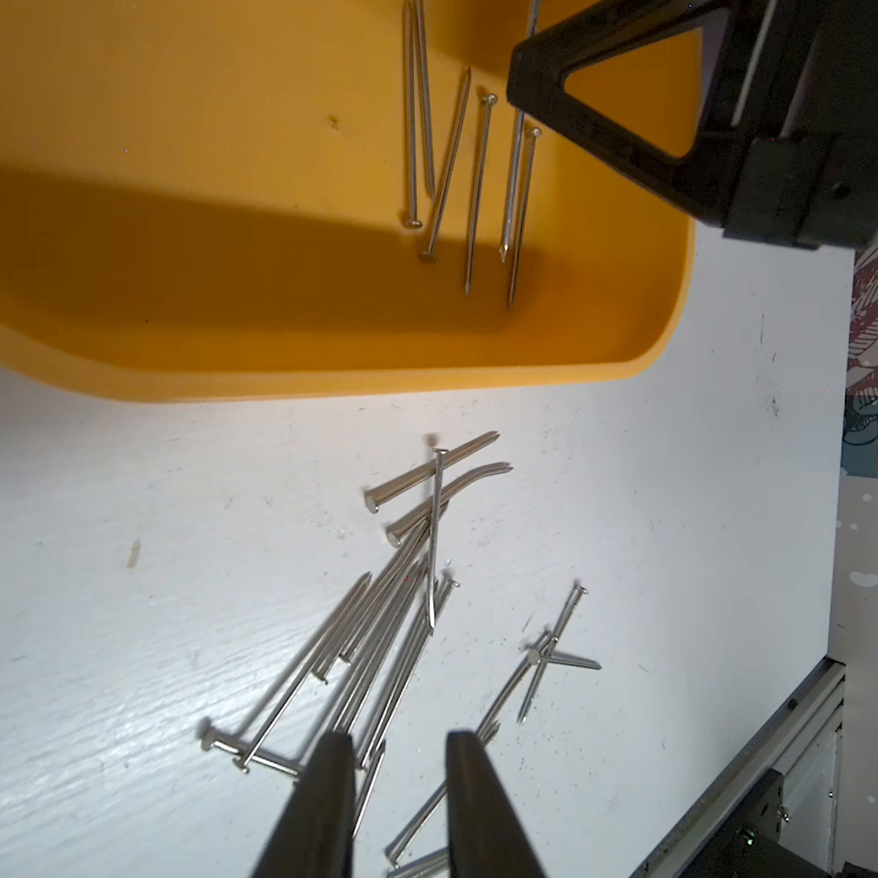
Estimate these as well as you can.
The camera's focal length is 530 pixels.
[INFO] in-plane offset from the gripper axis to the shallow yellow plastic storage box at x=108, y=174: Left: 79 millimeters, up: 86 millimeters.
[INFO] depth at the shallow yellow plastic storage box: 141 millimeters.
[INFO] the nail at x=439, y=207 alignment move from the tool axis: Right: 13 millimeters, up: 75 millimeters.
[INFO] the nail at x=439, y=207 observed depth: 206 millimeters.
